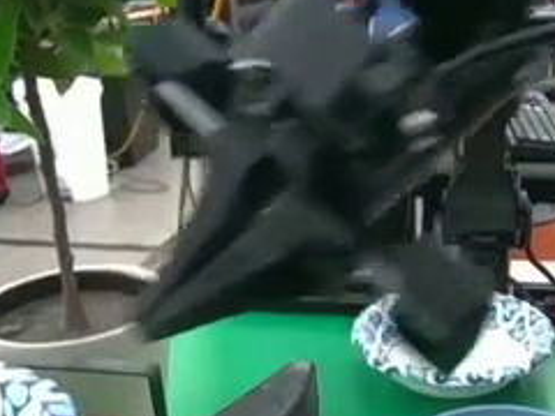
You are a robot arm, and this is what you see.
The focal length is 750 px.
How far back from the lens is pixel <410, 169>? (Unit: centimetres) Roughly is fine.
29
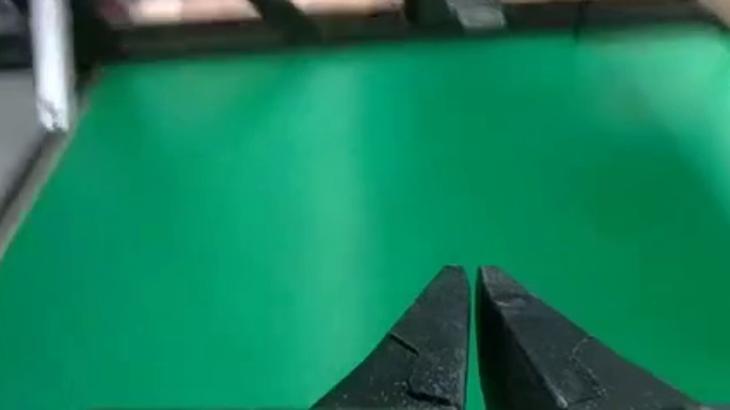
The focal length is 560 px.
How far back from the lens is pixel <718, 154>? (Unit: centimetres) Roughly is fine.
45
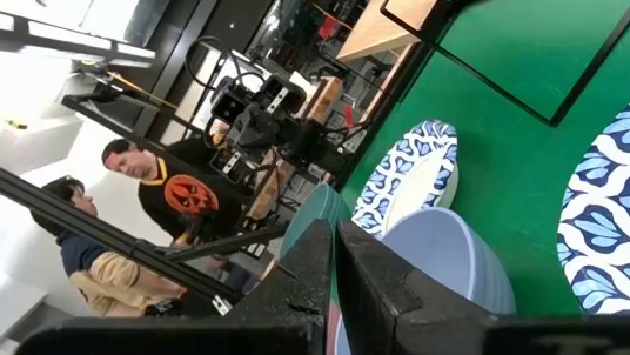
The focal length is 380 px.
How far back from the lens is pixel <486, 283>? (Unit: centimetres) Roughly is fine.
22
